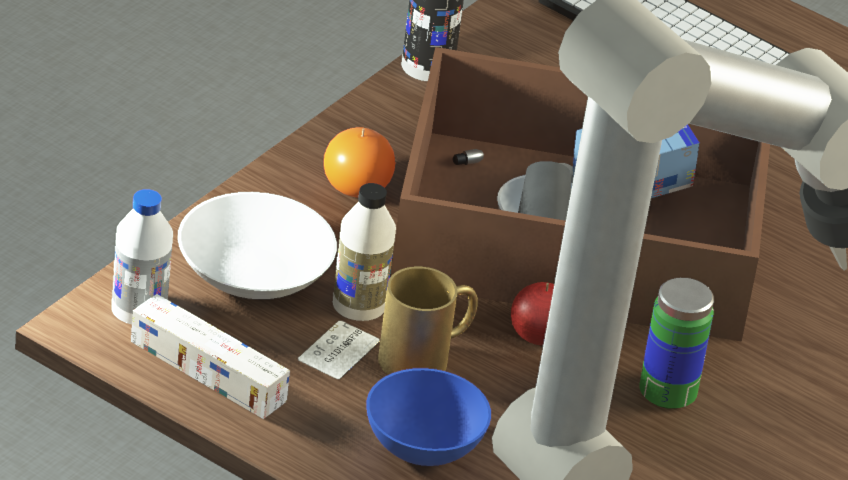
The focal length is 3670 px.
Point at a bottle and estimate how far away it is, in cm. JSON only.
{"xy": [141, 255], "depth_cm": 396.2}
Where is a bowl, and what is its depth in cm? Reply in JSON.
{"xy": [427, 415], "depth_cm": 394.1}
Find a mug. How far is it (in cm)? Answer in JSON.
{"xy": [421, 319], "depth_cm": 393.9}
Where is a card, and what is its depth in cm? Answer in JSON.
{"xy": [338, 349], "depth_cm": 402.4}
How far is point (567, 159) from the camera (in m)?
4.342
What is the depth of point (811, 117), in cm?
353.4
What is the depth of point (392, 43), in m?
5.773
